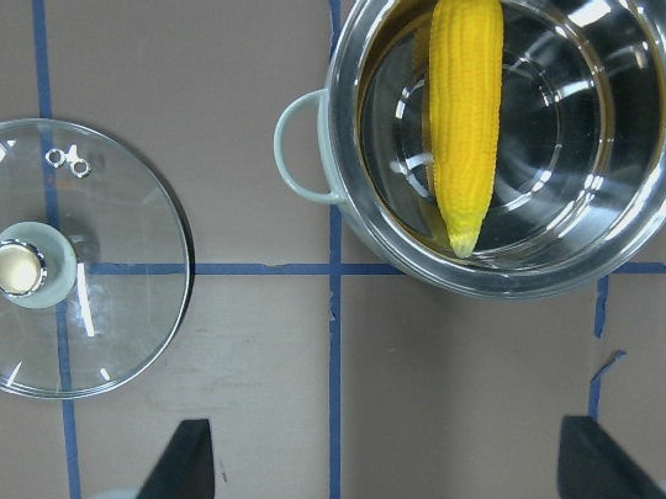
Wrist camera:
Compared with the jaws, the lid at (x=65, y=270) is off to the left.
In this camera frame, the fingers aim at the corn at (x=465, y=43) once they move up.
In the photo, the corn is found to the right of the gripper.
